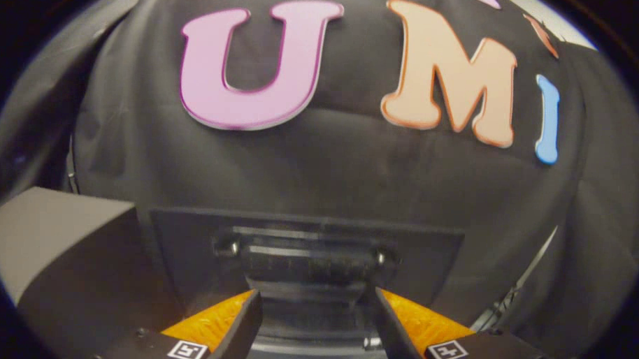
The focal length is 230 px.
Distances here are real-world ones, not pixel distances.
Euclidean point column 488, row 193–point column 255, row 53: 58.1 centimetres
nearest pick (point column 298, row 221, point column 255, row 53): point column 298, row 221
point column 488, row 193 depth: 42.7 centimetres
